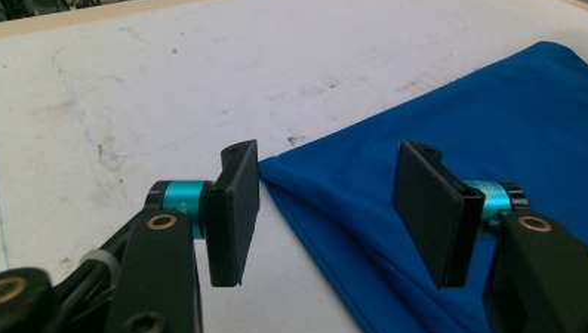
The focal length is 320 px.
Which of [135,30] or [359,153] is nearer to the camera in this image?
[359,153]

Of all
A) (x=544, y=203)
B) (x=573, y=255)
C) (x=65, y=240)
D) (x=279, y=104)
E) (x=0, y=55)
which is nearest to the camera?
(x=573, y=255)

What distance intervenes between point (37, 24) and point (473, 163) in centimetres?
41.0

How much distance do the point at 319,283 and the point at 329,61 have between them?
0.212 m

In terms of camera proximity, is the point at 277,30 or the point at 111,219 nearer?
the point at 111,219

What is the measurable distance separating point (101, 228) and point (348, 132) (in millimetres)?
166

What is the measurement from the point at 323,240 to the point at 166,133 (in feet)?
0.436

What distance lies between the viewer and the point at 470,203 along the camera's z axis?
0.243 feet

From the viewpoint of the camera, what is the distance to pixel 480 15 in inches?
15.77

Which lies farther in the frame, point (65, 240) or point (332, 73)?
point (332, 73)

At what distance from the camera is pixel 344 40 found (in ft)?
1.085

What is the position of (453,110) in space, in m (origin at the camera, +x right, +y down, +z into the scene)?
(0.130, -0.046, 0.258)

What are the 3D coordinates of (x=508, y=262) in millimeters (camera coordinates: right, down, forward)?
(45, 20, 67)

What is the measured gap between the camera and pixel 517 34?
37.0cm

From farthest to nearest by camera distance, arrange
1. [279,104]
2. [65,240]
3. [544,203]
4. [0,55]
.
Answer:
[0,55]
[279,104]
[544,203]
[65,240]

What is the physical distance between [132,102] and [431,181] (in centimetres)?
23.3

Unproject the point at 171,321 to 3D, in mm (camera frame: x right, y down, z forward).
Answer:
(-18, 23, 49)

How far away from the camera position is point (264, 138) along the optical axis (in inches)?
9.07

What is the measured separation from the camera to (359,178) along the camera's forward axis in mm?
206

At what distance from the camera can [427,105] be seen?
25.7 cm

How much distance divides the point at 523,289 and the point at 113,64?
316mm

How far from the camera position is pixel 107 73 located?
0.884ft

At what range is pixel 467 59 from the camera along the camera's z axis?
32.4 cm
